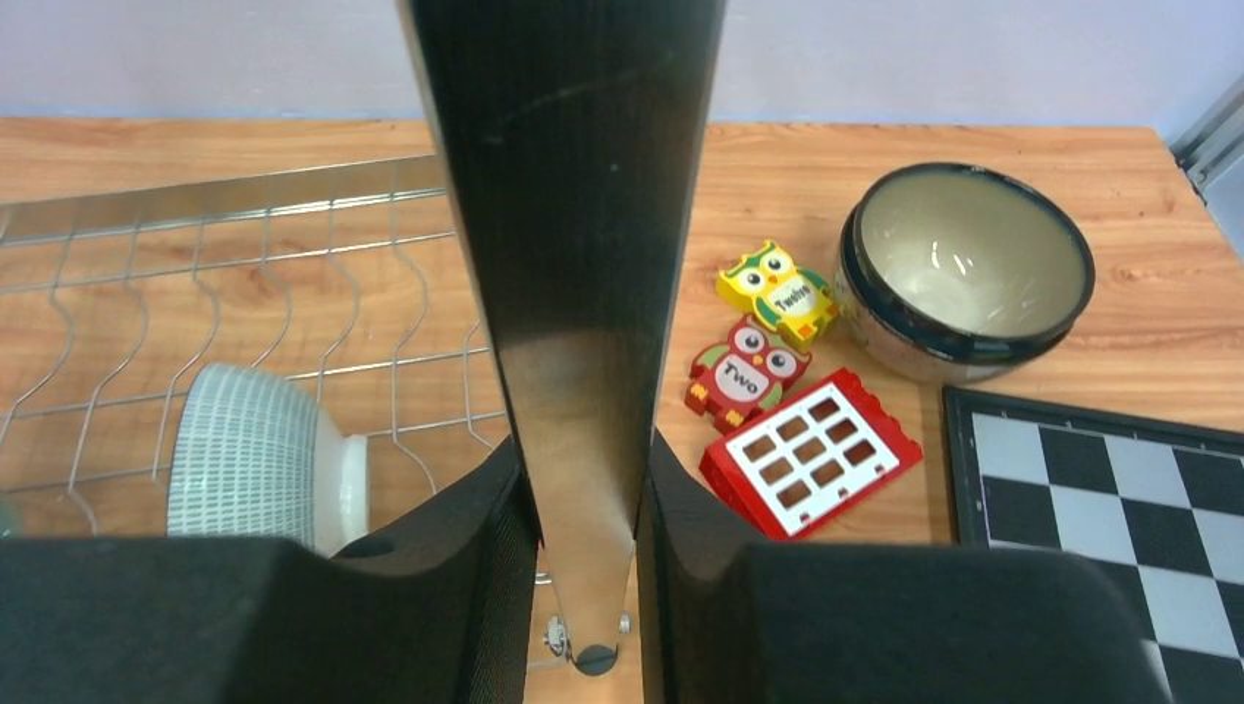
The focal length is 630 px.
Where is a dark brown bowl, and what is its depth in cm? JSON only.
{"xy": [961, 272], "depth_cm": 35.7}
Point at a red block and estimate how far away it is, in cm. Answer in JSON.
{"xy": [810, 458], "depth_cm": 32.4}
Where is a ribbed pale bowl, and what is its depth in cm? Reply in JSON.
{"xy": [257, 455], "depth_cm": 21.8}
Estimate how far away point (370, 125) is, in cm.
49.9
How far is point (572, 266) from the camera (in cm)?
6.3
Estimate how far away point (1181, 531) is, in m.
0.32
